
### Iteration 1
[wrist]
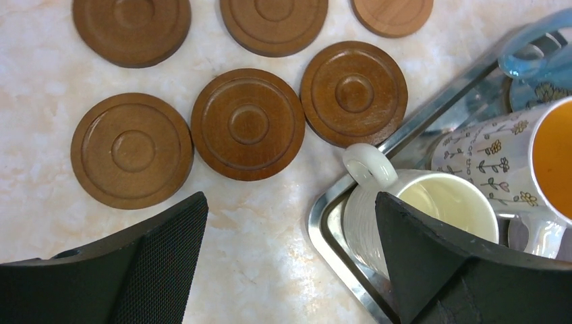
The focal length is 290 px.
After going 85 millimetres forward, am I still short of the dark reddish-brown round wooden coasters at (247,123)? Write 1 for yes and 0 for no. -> 1

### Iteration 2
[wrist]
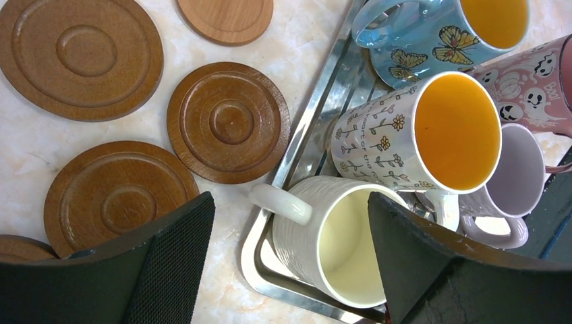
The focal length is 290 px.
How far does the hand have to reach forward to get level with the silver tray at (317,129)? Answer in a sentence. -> Counting only the direction the gripper points, the silver tray at (317,129) is ahead of the jaw tips by 137 millimetres.
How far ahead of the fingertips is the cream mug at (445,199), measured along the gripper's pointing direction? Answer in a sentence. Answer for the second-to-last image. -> Counting only the direction the gripper points, the cream mug at (445,199) is ahead of the jaw tips by 51 millimetres.

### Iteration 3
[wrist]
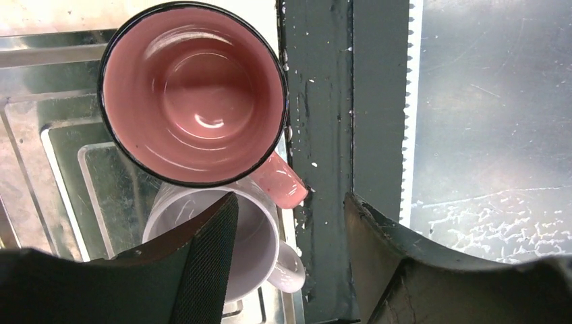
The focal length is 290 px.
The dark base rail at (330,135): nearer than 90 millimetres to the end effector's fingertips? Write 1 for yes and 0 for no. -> 0
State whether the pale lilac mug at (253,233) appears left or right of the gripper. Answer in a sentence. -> With the gripper as reference, the pale lilac mug at (253,233) sits to the left.
